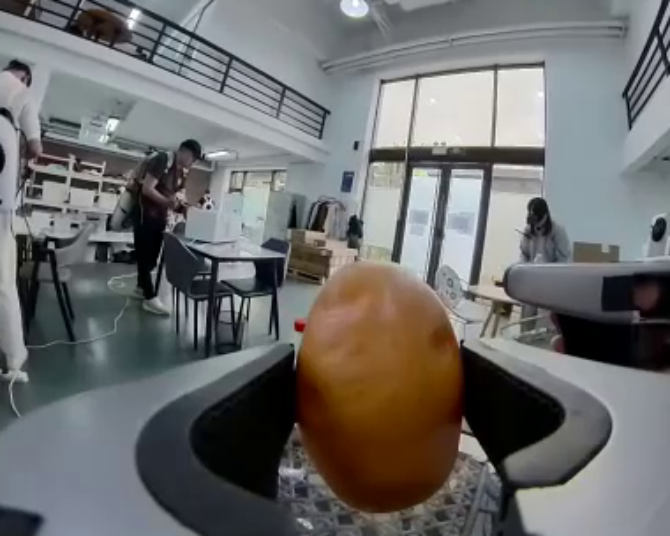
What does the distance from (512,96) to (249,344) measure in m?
5.23

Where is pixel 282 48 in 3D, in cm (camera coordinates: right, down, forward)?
(-121.6, -435.8, 430.3)

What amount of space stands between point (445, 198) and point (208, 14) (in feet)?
17.75

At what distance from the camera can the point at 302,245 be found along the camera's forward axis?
14.365 feet

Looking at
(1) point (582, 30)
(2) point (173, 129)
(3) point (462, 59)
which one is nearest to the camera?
(1) point (582, 30)

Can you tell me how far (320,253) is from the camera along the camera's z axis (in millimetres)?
4212

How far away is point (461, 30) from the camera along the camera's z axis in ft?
10.62

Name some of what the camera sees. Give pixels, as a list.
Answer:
- orange [379, 385]

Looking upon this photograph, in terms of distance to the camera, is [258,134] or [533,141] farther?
[258,134]

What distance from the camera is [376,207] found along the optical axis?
204.34 inches

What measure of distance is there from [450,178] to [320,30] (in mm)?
4391

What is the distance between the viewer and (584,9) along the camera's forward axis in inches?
72.87

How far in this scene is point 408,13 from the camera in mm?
3690

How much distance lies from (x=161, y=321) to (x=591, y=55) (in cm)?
661.7

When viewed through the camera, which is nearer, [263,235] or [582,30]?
[582,30]

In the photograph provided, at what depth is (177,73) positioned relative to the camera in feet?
10.52

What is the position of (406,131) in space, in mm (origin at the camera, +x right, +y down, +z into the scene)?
(1376, -2685, 4667)

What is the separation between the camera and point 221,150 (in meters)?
5.77
